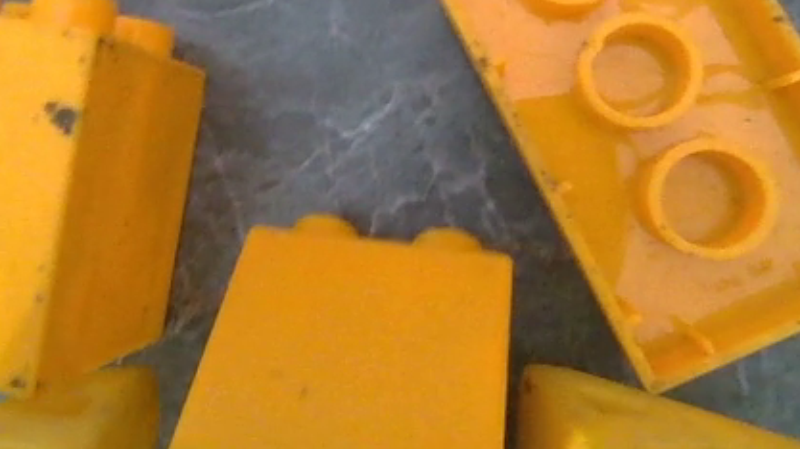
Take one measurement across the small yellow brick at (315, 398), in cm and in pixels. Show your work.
Physical size ≈ 3.1 cm
Edges: (191, 386), (506, 418)
Size in the image = √((506 - 191)² + (418 - 386)²) = 317 px
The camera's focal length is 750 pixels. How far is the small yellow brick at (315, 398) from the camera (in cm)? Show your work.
Depth = focal length × physical size / size in the image = 750 × 3.1 / 317 = 7.3 cm
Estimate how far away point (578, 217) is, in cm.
9.4
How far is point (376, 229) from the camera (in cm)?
10.1
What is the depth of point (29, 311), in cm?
7.6
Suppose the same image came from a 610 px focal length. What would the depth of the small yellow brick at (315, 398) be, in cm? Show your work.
Depth = focal length × physical size / size in the image = 610 × 3.1 / 317 = 6.0 cm
